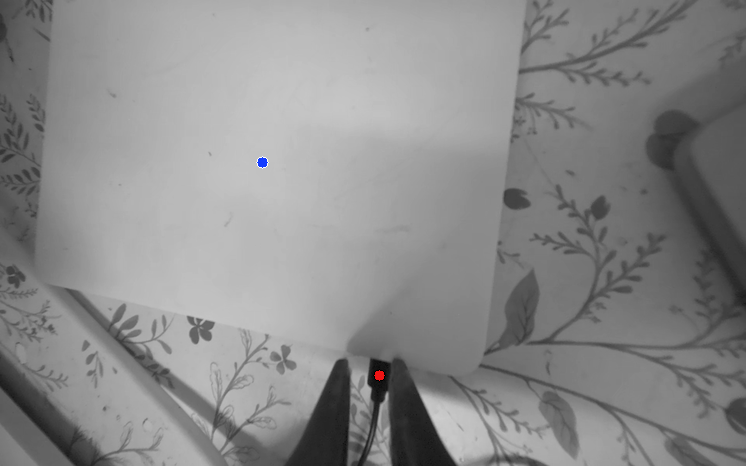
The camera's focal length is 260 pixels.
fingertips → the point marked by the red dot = 0.6 centimetres
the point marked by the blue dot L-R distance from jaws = 4.2 centimetres left
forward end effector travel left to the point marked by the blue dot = 3.6 centimetres
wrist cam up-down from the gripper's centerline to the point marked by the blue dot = 6.5 centimetres up
